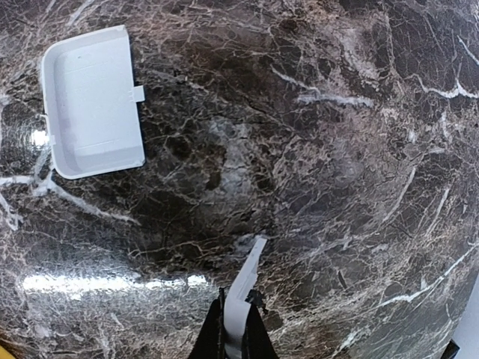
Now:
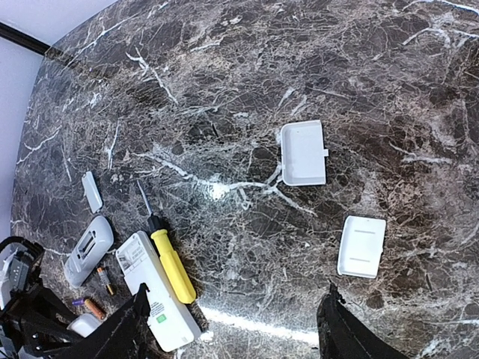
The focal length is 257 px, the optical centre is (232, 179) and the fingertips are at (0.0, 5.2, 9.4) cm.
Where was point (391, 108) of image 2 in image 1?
[275, 5]
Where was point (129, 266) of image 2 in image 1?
out of view
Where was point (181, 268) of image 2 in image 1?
out of view
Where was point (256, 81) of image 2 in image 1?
out of view
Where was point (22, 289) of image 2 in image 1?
out of view
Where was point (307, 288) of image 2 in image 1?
[160, 333]
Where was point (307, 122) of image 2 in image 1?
[97, 33]
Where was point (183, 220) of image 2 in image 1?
out of view
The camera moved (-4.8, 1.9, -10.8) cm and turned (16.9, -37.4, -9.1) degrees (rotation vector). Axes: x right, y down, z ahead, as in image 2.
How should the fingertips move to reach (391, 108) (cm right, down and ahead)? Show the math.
Match in image 1: (275, 5)
Lens distortion: too large to triangulate
Estimated depth ≈ 18.9 cm
Right of the camera ≈ 14.0 cm
Down from the camera ≈ -6.3 cm
From the fingertips = (right, down, depth) - fingertips = (14.0, -6.3, 18.9) - (0.0, 5.2, 9.4) = (14.0, -11.5, 9.5) cm
If I closed now, would that point be between the fingertips? no
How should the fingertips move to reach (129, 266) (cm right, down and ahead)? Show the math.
Match in image 1: out of view, so can't triangulate
Estimated depth ≈ 27.4 cm
Right of the camera ≈ -12.1 cm
Down from the camera ≈ 10.2 cm
From the fingertips = (right, down, depth) - fingertips = (-12.1, 10.2, 27.4) - (0.0, 5.2, 9.4) = (-12.1, 5.0, 18.0) cm
If I closed now, would that point be between the fingertips? no
